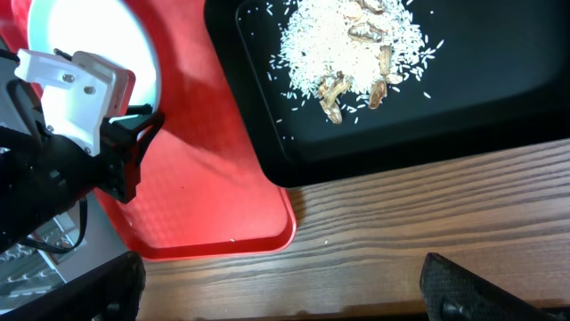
The distance from the camera to the red tray seen at x=208, y=209 comes out to 37.9 cm.
Measured against the claw, the red tray seen at x=208, y=209 lies left.
Per the wrist feed, pointing the jaws at the black tray seen at x=495, y=78 needs a move up.
